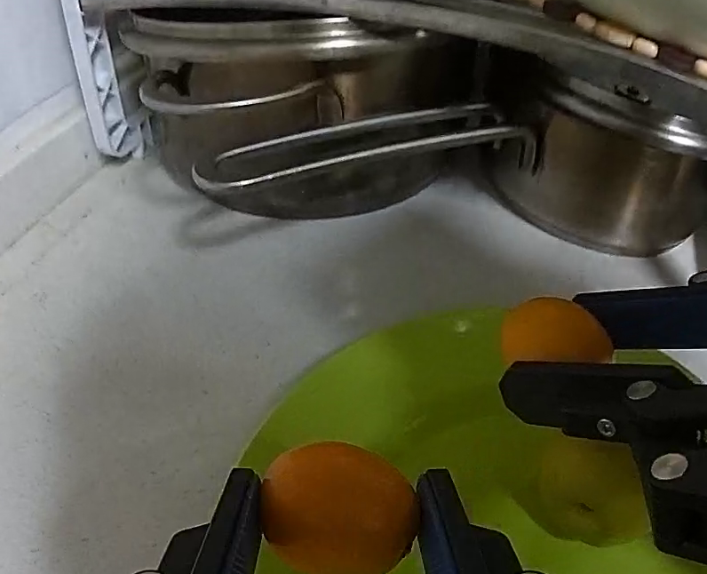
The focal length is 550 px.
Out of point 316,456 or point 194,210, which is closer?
point 316,456

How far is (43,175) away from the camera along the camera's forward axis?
295mm

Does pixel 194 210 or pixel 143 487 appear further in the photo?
pixel 194 210

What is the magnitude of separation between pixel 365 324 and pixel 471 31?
0.440 ft

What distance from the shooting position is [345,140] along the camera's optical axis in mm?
237

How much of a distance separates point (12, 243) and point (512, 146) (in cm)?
29.2

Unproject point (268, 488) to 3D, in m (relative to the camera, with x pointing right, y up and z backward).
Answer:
(-0.018, -0.042, -0.108)

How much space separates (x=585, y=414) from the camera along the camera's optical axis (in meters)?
0.116

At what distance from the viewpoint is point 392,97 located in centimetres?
24.7

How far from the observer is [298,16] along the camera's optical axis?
0.218m

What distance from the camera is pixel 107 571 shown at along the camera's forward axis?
0.160 meters

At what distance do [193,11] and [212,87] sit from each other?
4.3 centimetres

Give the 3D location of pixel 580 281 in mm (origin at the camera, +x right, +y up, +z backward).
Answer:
(119, 5, -270)

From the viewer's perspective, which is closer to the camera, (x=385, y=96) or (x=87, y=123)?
(x=385, y=96)

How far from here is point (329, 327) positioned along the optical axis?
24.4 centimetres

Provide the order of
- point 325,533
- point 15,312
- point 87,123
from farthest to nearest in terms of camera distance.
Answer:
point 87,123 → point 15,312 → point 325,533

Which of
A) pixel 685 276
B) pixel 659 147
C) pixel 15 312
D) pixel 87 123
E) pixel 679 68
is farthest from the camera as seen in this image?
pixel 87 123

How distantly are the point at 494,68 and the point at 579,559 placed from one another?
24.0 cm

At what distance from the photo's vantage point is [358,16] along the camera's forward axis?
0.205 meters

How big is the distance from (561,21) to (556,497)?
179mm

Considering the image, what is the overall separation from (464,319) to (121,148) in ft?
0.808

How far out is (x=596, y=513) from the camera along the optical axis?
146 millimetres

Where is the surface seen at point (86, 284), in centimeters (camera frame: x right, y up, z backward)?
(-13.9, 0.4, -26.2)
